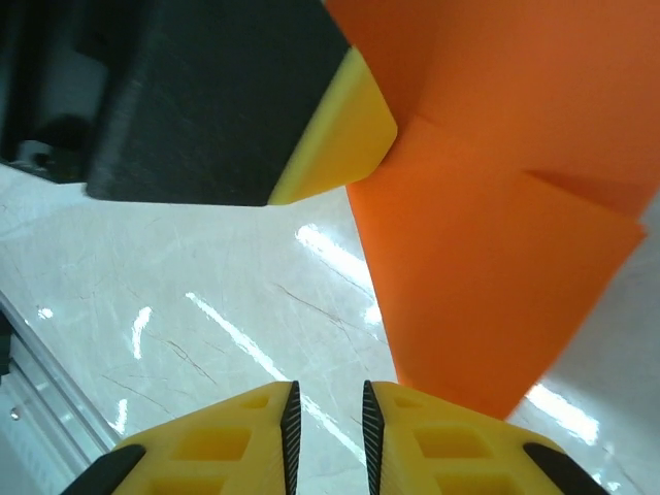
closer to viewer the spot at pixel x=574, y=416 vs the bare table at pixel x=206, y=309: The spot at pixel x=574, y=416.
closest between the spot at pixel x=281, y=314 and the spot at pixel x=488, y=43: The spot at pixel x=488, y=43.
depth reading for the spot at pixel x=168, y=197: 78 mm.
